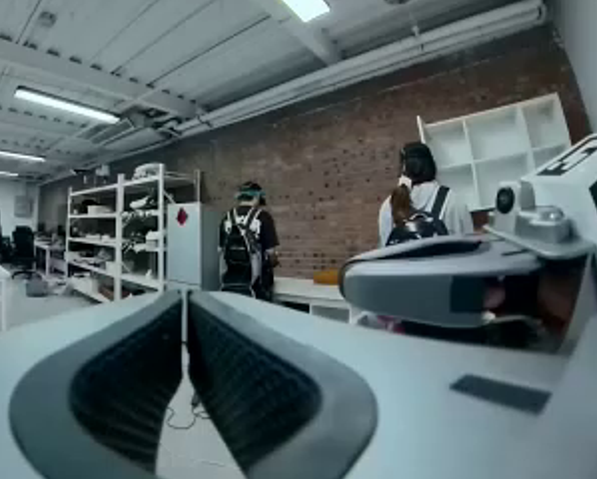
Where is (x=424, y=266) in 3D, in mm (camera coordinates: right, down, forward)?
(66, 16, 171)

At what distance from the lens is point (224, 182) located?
3561 millimetres

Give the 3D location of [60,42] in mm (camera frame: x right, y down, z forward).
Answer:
(-1968, -1634, 1647)

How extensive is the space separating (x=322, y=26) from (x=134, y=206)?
9.949 ft

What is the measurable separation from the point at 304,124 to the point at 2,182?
19.010ft

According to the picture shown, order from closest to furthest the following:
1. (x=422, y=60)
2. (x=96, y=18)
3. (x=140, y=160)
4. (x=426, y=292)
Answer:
(x=426, y=292), (x=96, y=18), (x=422, y=60), (x=140, y=160)

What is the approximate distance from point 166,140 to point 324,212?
2571 mm

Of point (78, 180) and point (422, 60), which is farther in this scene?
point (78, 180)

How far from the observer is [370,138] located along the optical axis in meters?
2.769

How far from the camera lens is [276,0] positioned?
160.9cm

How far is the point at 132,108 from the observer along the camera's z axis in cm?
326.5

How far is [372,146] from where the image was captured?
2772mm

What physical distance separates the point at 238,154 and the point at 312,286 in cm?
171.1

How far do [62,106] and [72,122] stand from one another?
1.724 meters

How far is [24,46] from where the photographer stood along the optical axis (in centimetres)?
150.0

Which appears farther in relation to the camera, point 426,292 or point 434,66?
point 434,66

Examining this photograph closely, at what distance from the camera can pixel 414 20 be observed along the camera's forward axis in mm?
2343

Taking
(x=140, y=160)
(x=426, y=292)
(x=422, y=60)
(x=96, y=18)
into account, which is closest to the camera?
(x=426, y=292)

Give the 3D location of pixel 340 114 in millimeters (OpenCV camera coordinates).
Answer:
(453, -1161, 2847)

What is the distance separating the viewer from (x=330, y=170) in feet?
9.706

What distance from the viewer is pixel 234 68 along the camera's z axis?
275.3cm

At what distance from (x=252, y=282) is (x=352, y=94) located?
76.40 inches

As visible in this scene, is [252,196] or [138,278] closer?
[252,196]
